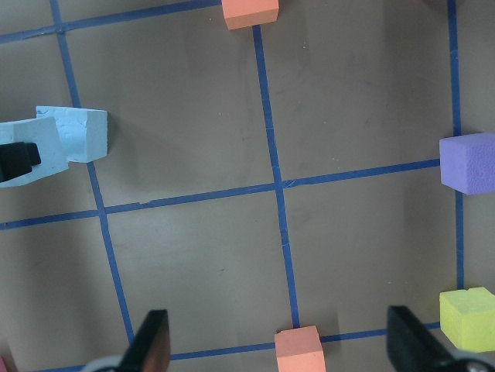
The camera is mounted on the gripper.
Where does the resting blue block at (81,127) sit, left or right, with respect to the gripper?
Pretty sure it's left.
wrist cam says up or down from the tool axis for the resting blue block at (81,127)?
Up from the camera's view.
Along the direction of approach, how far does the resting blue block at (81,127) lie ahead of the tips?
Something like 25.8 cm.
